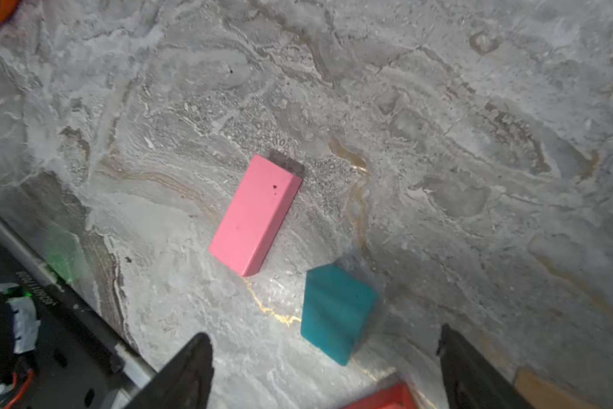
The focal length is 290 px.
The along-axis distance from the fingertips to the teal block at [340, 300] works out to 4 centimeters.
